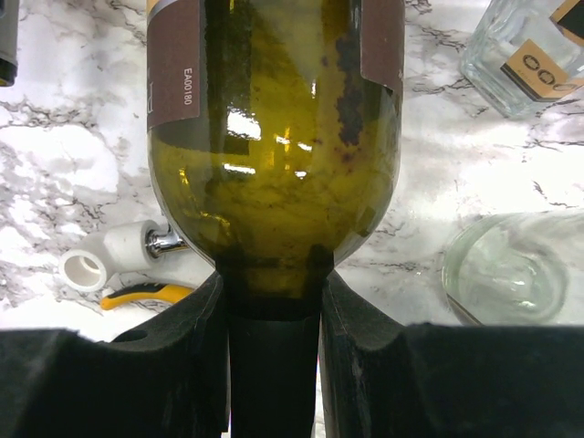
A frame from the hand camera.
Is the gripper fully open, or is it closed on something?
Closed on a bottle neck
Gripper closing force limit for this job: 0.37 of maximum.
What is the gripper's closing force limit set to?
The closing force limit is 0.37 of maximum.
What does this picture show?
A black gripper holds a green glass bottle by its neck above a marble-patterned surface, with a clear glass, a clear bottle, a white plastic pipe-like piece and an orange-and-black handle around it.
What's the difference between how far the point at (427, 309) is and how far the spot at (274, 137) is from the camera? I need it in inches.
6.2 inches
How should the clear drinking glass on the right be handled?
Gently, since glass can break
